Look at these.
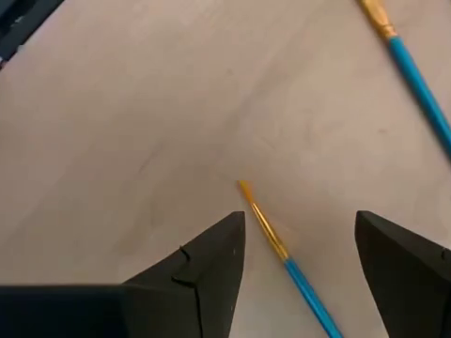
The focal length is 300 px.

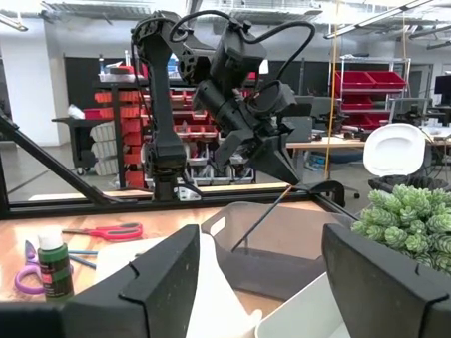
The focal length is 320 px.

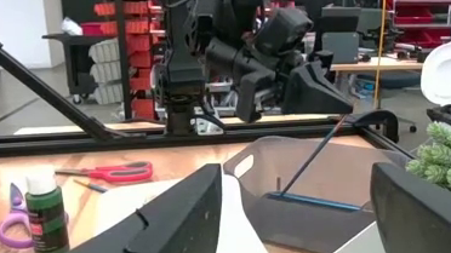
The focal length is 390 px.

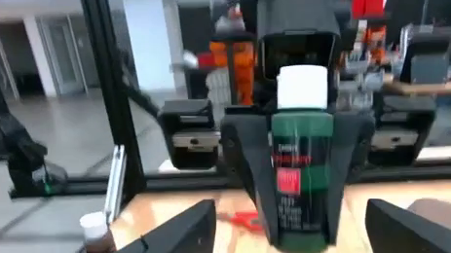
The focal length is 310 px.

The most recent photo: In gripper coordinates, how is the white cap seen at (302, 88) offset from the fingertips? 1 cm right; 3 cm up; 7 cm forward.
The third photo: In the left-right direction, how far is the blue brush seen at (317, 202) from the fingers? 7 cm right.
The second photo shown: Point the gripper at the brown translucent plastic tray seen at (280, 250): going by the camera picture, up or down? Down.
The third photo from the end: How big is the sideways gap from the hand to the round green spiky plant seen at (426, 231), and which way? 21 cm right.
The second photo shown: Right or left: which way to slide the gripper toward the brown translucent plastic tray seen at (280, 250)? Right.
